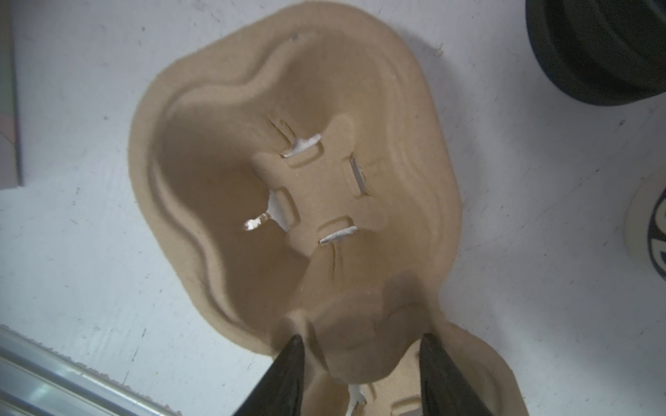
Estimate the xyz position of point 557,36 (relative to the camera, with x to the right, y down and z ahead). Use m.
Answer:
(0.093, -0.073, 0.101)

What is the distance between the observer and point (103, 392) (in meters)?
0.143

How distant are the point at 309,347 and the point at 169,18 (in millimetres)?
153

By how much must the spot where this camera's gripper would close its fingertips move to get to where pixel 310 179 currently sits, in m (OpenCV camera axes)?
(-0.021, -0.067, 0.017)

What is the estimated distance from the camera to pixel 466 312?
0.129m

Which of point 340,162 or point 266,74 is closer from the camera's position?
point 266,74

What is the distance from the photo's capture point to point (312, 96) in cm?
9.2

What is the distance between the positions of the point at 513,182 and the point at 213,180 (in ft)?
0.461

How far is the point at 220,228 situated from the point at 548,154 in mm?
156

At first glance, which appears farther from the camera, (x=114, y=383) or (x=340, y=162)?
(x=114, y=383)

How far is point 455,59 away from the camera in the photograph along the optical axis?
11.2cm

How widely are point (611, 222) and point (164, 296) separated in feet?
0.811

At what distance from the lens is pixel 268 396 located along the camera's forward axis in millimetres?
63

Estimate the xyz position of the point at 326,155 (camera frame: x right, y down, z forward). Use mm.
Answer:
(-8, -26, 110)

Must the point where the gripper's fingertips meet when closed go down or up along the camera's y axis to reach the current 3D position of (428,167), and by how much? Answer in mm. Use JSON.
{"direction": "up", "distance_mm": 67}

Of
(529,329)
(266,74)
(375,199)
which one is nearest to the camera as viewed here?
(266,74)

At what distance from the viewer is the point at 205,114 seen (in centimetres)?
7.9

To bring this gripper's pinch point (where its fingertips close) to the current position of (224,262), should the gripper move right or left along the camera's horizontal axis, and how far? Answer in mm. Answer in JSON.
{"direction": "left", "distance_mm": 47}

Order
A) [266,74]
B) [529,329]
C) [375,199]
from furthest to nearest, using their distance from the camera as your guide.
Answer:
[529,329]
[375,199]
[266,74]

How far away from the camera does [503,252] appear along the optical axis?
124 mm

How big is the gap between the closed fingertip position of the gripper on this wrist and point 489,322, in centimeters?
8.3

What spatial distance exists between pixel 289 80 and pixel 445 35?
0.265 ft

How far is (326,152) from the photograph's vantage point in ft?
0.360

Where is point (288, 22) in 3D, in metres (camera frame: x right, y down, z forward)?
(-0.018, -0.057, 0.074)

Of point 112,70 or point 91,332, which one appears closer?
point 112,70

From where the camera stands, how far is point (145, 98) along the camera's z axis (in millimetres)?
76

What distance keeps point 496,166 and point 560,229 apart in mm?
47
